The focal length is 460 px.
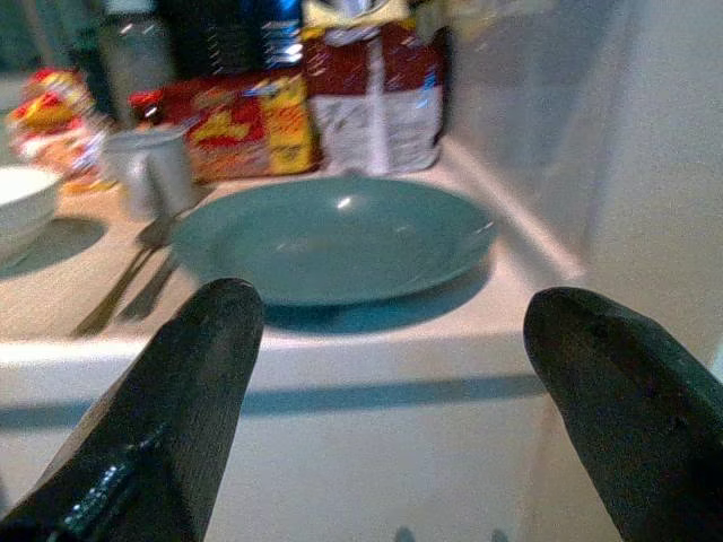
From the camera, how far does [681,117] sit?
0.21 m

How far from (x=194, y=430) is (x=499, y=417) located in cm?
29.0

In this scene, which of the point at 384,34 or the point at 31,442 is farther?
the point at 384,34

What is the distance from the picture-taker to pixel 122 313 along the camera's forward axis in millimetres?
307

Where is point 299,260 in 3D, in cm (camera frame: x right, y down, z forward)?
(-4.7, -0.5, 35.0)

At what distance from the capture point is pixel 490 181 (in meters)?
0.40

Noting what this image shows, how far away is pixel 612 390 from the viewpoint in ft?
0.24

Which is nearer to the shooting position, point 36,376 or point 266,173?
point 36,376

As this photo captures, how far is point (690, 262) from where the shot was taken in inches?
9.94

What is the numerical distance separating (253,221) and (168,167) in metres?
0.14

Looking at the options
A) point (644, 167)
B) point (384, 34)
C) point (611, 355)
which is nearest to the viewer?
point (611, 355)

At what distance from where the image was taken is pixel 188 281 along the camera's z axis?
1.117 feet

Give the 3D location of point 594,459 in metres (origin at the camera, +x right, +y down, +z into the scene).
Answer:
(0.041, 0.034, 0.080)

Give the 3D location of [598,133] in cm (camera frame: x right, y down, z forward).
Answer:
(11.8, -6.7, 22.6)

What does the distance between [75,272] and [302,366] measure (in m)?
0.22

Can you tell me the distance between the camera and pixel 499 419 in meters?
0.32

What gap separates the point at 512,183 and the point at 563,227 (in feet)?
0.29

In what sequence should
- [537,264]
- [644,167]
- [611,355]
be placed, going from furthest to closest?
[537,264] > [644,167] > [611,355]

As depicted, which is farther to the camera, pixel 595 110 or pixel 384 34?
pixel 384 34

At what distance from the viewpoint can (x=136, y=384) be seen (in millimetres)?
64

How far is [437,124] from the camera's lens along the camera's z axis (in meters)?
0.54

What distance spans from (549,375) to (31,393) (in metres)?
0.30

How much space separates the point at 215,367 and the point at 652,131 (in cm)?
23.2
